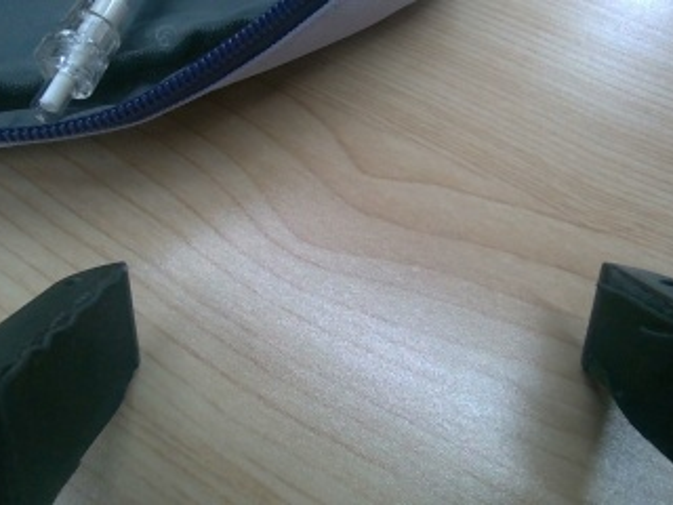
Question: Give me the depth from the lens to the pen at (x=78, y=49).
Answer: about 103 millimeters

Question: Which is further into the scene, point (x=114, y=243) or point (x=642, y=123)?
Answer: point (x=642, y=123)

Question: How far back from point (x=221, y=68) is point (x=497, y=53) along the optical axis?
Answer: about 40 millimeters

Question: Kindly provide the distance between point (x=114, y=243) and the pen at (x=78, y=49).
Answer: about 46 millimeters

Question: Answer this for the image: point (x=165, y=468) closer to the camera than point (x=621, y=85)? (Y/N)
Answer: Y

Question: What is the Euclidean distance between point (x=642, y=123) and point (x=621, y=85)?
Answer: about 14 millimeters

